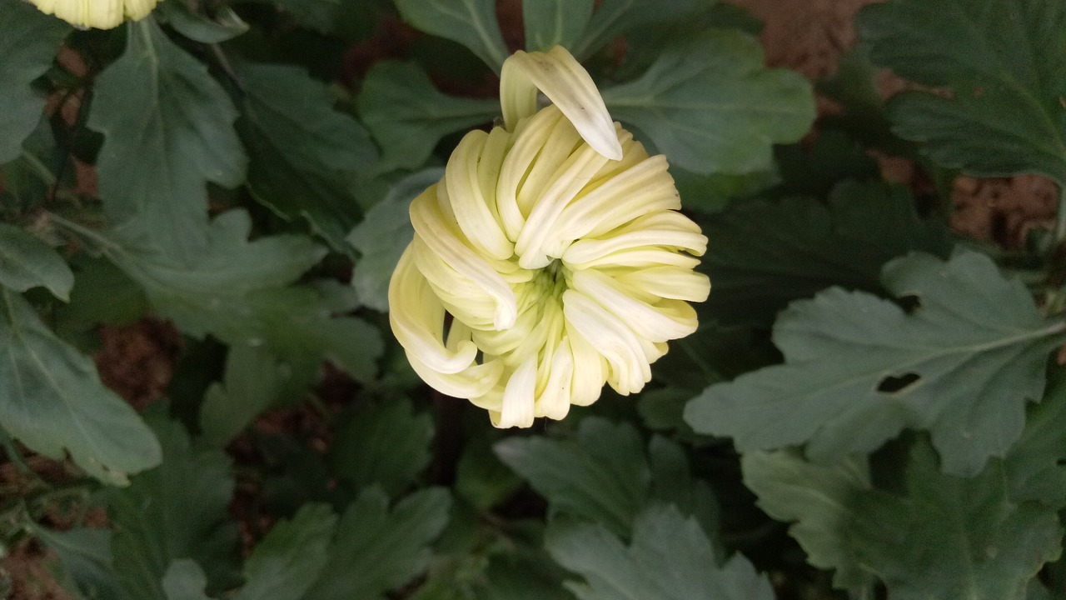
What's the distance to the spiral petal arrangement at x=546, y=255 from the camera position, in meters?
0.212 m.
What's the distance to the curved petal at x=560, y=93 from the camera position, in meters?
0.202 m.
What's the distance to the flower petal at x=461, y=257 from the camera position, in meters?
0.202 m.
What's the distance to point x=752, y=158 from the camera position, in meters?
0.288 m.
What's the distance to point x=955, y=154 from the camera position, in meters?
0.290 m.
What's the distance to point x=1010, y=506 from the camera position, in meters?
0.291 m.
